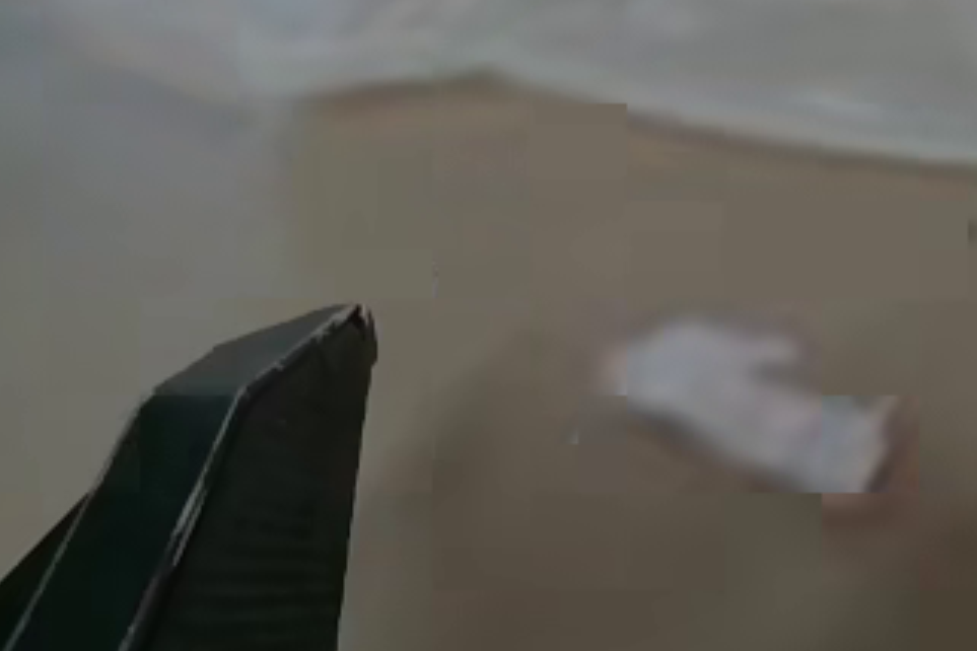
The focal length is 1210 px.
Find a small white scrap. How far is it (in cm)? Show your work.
Pixel: (753, 409)
Edges: (641, 340), (883, 461)
Apparent span = sqrt((883 - 641)^2 + (461 - 340)^2) = 271 px
Physical span ≈ 2.7 cm
Depth = focal length * physical span / apparent span = 1210 * 2.7 / 271 = 12.1 cm
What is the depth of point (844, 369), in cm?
11.6
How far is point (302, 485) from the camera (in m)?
0.08
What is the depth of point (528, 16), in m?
0.15
